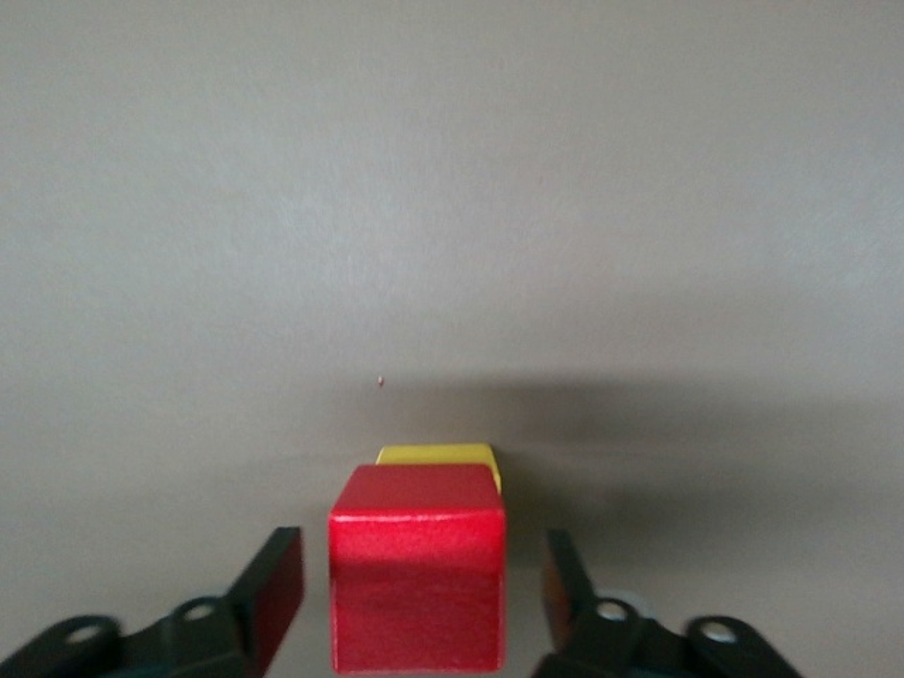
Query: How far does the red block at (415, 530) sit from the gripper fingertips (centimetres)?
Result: 2.1
